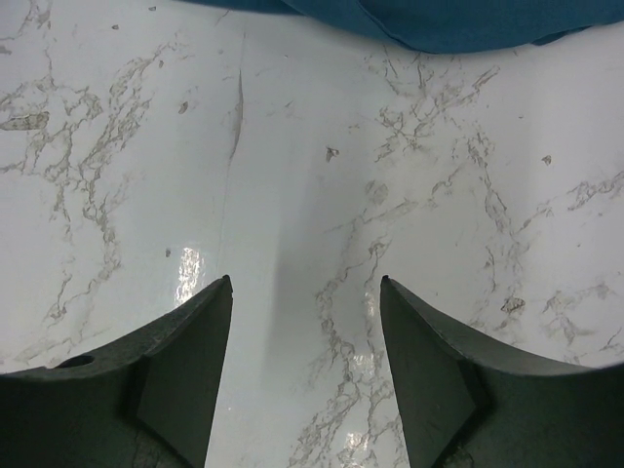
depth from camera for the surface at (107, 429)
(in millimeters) 60 mm
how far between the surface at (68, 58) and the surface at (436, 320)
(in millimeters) 231 mm
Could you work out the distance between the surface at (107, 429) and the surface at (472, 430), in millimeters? 61 mm
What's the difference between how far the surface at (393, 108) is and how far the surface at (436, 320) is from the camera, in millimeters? 108 mm
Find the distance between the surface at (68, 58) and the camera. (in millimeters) 207 mm
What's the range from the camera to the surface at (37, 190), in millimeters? 204 mm
